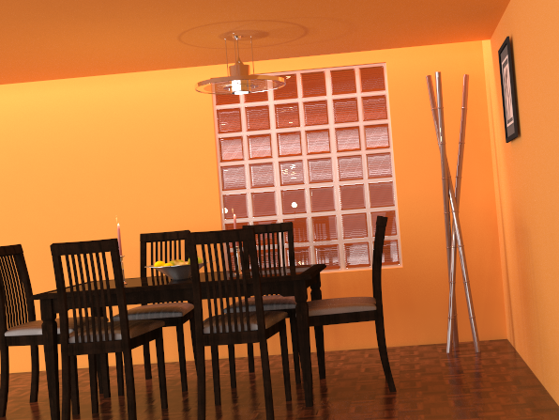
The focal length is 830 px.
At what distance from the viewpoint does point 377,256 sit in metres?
3.81

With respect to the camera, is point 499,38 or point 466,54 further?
point 466,54

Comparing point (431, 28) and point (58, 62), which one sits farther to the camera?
point (58, 62)

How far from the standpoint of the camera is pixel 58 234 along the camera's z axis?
5302 millimetres

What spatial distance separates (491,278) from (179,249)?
6.02ft

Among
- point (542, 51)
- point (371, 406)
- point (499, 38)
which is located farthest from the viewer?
point (499, 38)

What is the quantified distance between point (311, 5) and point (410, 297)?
2137 mm

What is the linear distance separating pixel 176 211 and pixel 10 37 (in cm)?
173

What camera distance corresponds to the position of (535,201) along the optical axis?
3404 millimetres

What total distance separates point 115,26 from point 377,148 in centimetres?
192

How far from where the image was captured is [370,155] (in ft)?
16.5

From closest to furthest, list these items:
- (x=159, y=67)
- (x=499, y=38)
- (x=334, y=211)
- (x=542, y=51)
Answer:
(x=542, y=51) < (x=499, y=38) < (x=159, y=67) < (x=334, y=211)

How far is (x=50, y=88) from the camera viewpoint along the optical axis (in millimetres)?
5307

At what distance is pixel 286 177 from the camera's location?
5101 millimetres

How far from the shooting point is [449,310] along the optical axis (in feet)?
15.2

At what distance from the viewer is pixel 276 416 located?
3.54 m

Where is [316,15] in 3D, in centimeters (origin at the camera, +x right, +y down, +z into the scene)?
(16, -87, 368)

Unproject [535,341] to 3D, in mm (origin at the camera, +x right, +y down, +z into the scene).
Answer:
(1171, 603, 3755)

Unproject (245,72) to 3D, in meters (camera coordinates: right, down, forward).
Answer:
(-0.16, -0.65, 3.97)

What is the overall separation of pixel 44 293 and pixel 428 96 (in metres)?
2.47

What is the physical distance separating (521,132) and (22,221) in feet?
10.5

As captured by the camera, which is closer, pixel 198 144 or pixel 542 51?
pixel 542 51

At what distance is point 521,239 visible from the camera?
3.93 m
